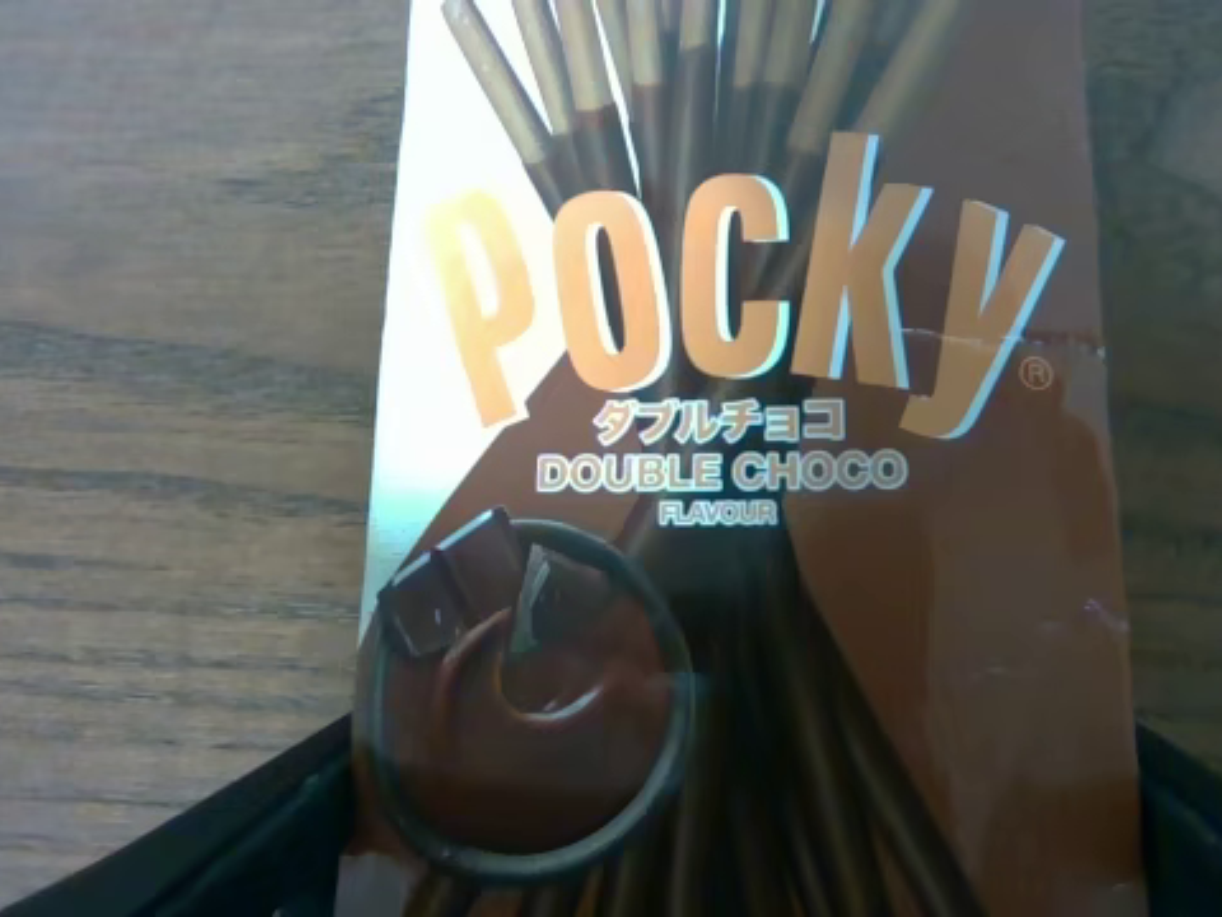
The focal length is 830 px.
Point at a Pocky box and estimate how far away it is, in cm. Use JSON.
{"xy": [744, 650], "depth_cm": 7.3}
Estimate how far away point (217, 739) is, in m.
0.105
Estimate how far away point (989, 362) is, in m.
0.077
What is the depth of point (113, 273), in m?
0.119
